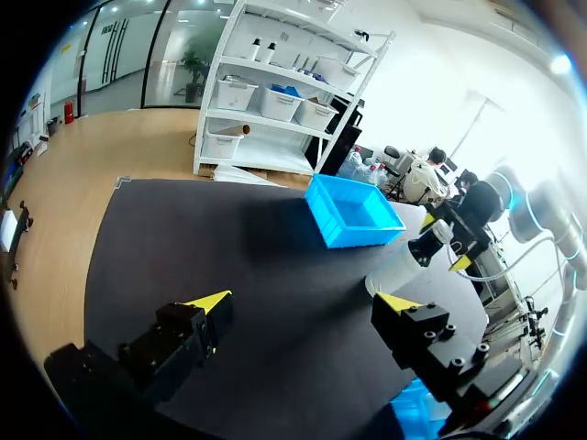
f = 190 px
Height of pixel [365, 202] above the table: 2.2 centimeters.
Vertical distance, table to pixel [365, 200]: 2.7 centimeters.
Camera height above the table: 27.7 centimeters.
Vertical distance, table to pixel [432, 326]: 23.2 centimeters.
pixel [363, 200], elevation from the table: 2.4 centimeters.
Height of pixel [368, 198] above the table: 3.6 centimeters.
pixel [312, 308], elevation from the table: 0.0 centimeters.
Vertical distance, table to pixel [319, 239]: 0.0 centimeters.
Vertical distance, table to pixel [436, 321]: 23.4 centimeters.
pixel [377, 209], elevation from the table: 3.8 centimeters.
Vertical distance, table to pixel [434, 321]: 23.4 centimeters.
